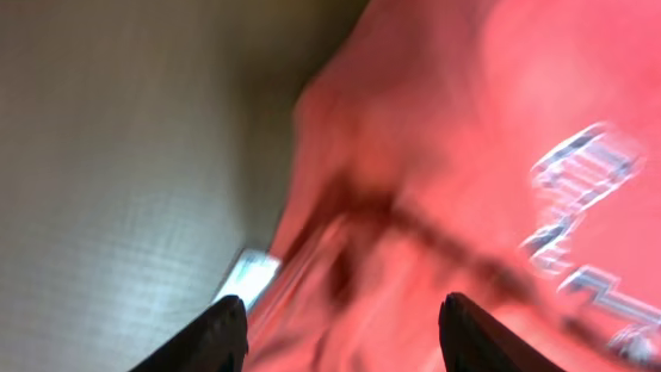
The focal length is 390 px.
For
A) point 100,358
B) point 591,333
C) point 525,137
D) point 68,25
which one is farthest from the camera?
point 591,333

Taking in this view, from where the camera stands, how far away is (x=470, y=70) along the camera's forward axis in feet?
0.58

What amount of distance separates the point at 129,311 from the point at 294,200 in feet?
0.27

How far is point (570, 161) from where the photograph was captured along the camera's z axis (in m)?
0.19

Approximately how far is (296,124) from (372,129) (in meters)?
0.03

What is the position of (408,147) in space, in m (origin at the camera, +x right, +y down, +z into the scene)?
(0.036, -0.018, 0.177)

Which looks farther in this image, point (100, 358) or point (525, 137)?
point (525, 137)

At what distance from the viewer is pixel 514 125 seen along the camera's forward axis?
18.5cm

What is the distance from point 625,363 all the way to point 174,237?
0.855ft

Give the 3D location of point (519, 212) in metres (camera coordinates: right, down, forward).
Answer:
(0.096, 0.014, 0.194)

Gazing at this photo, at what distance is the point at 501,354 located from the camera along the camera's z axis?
2.52 inches

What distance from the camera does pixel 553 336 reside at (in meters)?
0.21

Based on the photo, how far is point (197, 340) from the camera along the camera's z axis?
0.230 feet

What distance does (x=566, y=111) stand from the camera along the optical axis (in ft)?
0.62

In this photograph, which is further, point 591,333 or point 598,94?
point 591,333

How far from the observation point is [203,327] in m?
0.07

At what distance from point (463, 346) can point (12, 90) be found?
0.17 metres

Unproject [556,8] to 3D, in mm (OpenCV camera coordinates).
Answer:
(109, -86, 180)

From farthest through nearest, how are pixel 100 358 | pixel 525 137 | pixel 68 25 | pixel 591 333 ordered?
pixel 591 333
pixel 525 137
pixel 100 358
pixel 68 25

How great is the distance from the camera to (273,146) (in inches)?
6.50

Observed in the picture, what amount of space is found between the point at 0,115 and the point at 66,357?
3.89 inches

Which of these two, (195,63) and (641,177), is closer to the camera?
(195,63)
